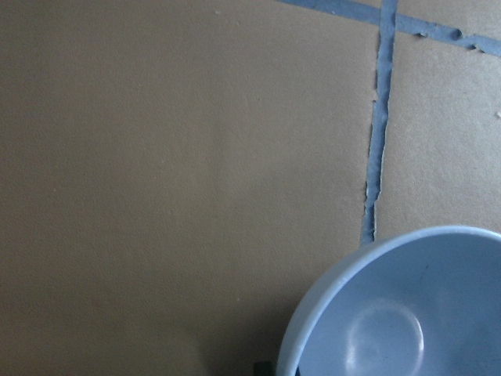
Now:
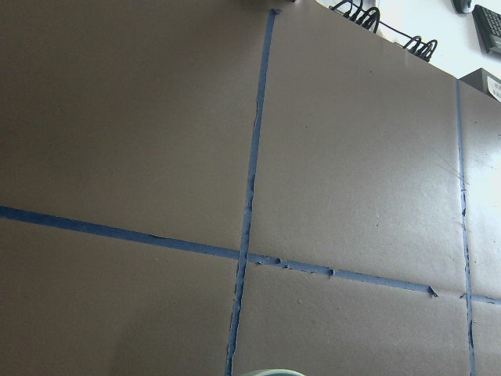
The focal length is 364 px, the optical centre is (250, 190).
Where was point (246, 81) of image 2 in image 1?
out of view
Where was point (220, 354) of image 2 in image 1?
[351, 200]
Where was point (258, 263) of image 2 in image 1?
[419, 36]
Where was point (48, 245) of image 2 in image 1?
out of view
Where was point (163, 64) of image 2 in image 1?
out of view
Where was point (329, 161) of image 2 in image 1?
out of view
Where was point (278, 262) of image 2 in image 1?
[457, 36]
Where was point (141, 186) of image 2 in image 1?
out of view
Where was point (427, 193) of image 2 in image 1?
out of view
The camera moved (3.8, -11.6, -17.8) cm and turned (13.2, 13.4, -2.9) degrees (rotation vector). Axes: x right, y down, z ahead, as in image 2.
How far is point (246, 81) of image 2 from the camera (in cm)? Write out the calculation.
Same point in image 1: out of view, so can't triangulate
Estimated depth ≈ 46.5 cm
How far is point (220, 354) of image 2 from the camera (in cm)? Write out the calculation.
Same point in image 1: (351, 200)
Lens distortion: small
Without the rotation = (351, 200) rotated by (-13.2, -13.4, 2.9) degrees = (262, 287)
Disparity in y = 287 - 354 = -67 px
Pixels from centre = 287 - 190 = 97 px
Depth = (focal length · move down - pixels from centre · move ahead) / disparity = (364 · (-11.6) - 97 · (-17.8)) / (-67) = (-4222.4 - (-1726.6)) / (-67) = -2495.8 / (-67) = 37.3 cm
